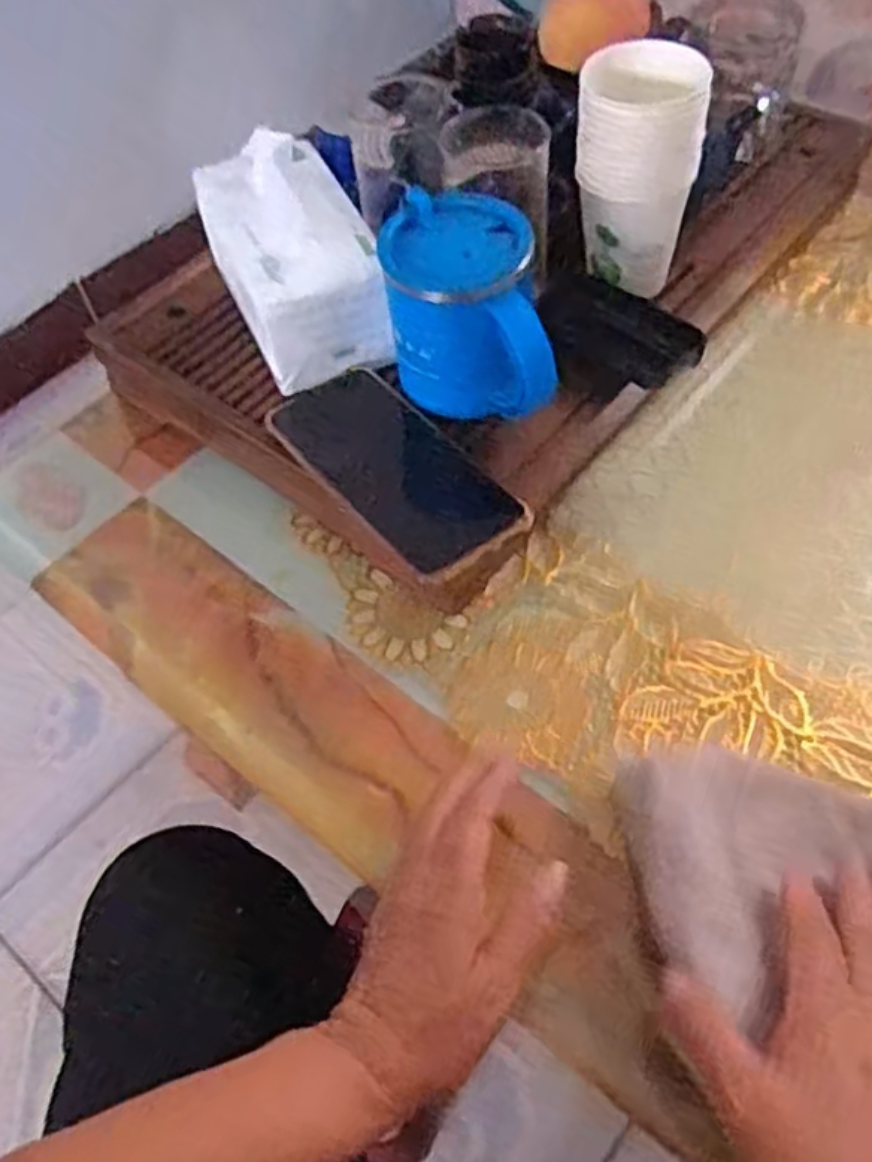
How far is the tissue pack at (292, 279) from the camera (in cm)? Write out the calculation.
Edges: (253, 131), (375, 369)
True span ≈ 16.6 cm
Span in the image = √((375 - 253)² + (369 - 131)²) = 267 px
Focal length ≈ 930 px
Distance from the camera = focal length · true span / span in the image = 930 · 16.6 / 267 = 57.8 cm
